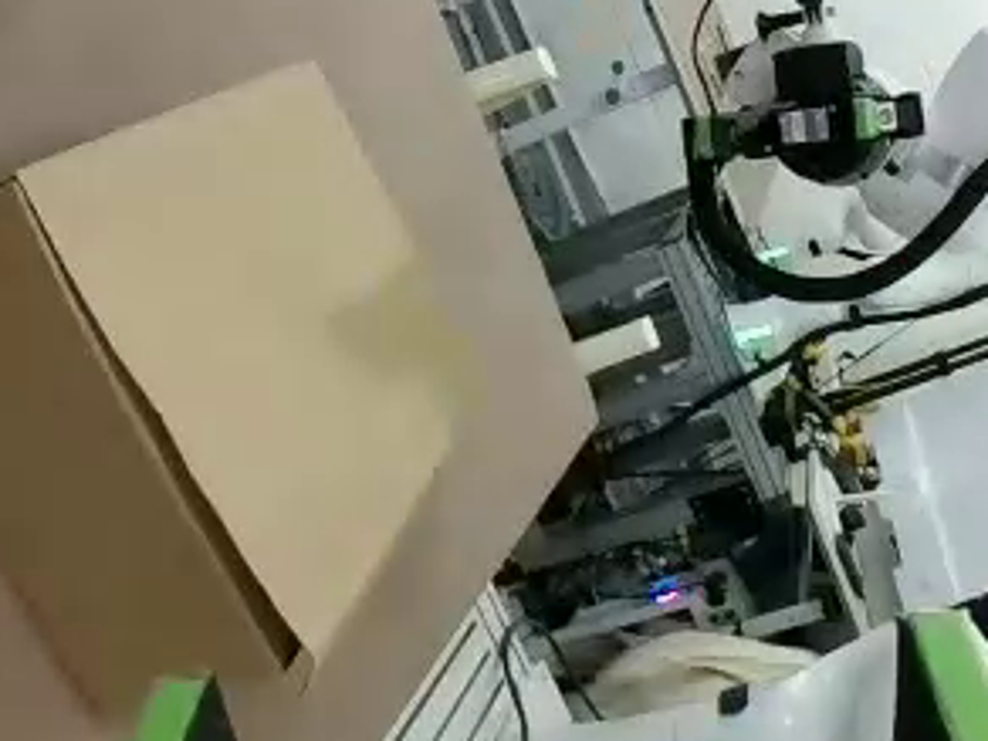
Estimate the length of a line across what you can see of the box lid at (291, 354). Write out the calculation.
Real size ≈ 18.8 cm
Opposite edges: (161, 115), (393, 540)
Size in the image = √((393 − 161)² + (540 − 115)²) = 484 px
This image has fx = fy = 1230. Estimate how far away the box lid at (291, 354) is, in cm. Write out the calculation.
Depth = focal length × real size ÷ size in the image = 1230 × 18.8 ÷ 484 = 47.8 cm
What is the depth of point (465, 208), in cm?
93.6
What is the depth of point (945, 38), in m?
3.83
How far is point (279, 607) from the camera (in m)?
0.39
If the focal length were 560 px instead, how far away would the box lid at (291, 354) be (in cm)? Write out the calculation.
Depth = focal length × real size ÷ size in the image = 560 × 18.8 ÷ 484 = 21.8 cm
